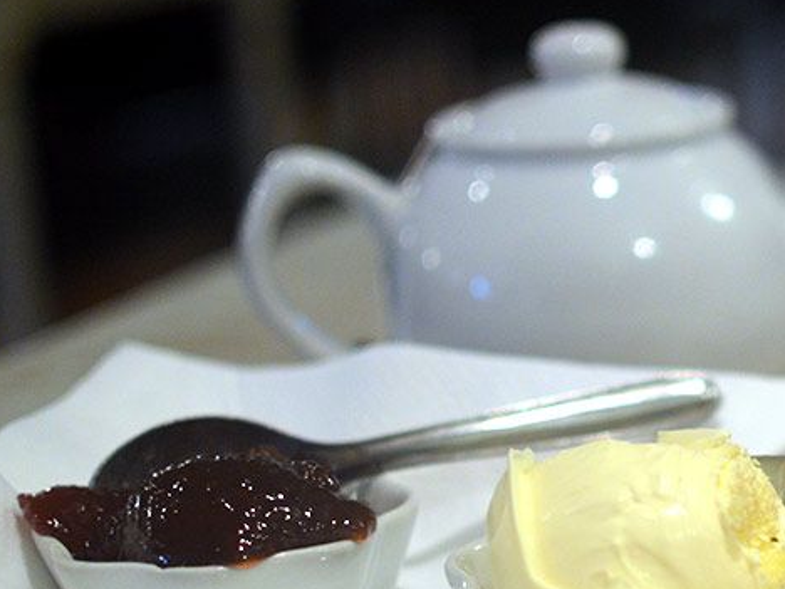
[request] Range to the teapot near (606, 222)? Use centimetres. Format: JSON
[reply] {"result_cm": 61.3}
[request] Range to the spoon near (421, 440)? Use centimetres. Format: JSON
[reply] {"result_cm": 51.9}
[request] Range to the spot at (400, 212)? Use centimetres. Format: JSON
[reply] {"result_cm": 64.6}
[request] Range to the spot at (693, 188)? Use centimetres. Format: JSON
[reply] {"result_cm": 62.5}
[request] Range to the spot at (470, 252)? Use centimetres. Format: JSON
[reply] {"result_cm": 61.8}
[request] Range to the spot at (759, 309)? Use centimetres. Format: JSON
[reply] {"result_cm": 63.0}
